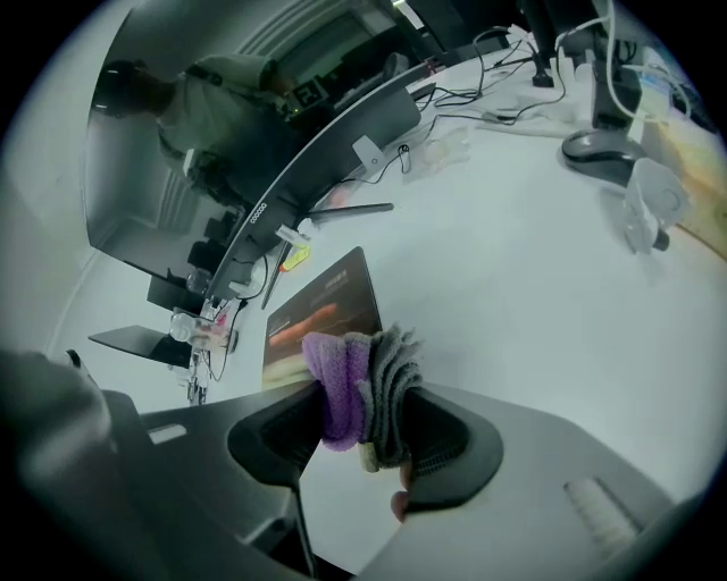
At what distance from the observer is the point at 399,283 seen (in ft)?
0.52

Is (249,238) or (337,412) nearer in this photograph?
(337,412)

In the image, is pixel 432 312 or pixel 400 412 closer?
pixel 400 412

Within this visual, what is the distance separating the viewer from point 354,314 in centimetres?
17.6

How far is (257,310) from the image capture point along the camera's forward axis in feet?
1.22

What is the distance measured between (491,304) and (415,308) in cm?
5.9

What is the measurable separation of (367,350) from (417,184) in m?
0.21

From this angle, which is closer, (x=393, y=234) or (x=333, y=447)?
(x=333, y=447)

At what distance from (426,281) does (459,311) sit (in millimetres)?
38

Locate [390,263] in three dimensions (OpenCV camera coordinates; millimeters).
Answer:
(28, -31, 175)

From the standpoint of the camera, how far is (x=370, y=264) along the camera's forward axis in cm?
19.1

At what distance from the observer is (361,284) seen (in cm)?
18.6

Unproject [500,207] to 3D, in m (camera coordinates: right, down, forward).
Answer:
(0.122, -0.078, 0.120)

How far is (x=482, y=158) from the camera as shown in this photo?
0.14 metres

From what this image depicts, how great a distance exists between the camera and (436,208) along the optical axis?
0.16 metres

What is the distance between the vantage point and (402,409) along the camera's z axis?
3.64 inches

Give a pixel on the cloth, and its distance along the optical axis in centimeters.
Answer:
(353,385), 9.3 centimeters

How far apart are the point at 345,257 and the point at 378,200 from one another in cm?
9.7
